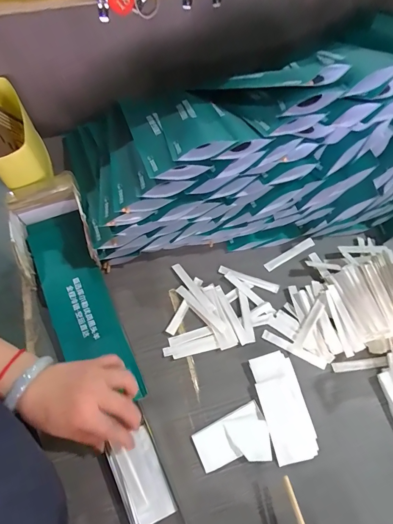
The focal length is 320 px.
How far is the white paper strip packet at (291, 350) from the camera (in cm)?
44.1
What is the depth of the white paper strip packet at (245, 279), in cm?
48.3
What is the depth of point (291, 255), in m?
0.503
